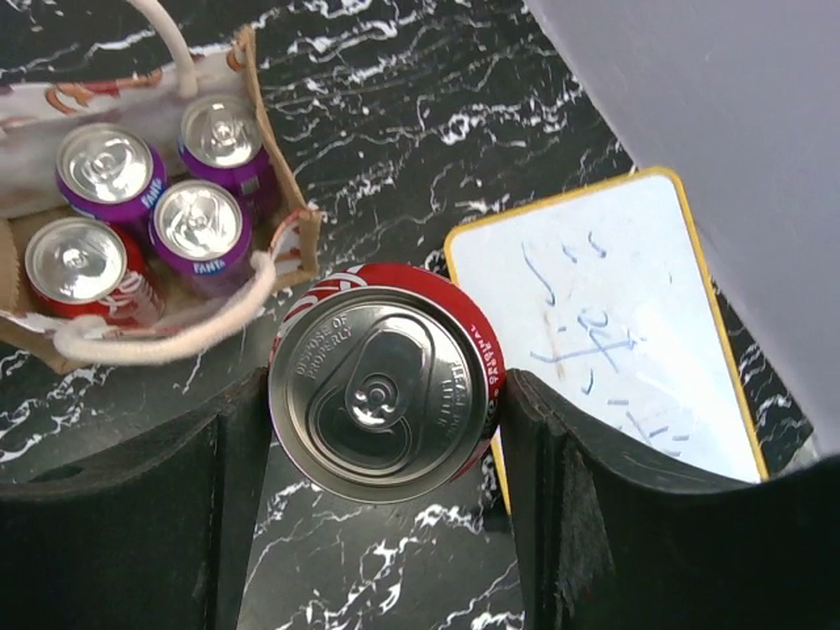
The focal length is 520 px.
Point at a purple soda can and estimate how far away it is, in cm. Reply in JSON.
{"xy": [109, 173], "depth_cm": 32.5}
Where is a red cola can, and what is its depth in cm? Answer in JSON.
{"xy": [386, 377], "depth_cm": 12.6}
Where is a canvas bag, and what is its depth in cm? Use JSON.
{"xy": [40, 112], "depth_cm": 30.6}
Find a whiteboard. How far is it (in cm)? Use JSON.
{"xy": [591, 285], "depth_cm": 44.8}
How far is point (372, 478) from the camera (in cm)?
12.8
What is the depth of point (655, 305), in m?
0.433
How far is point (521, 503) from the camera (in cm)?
12.1
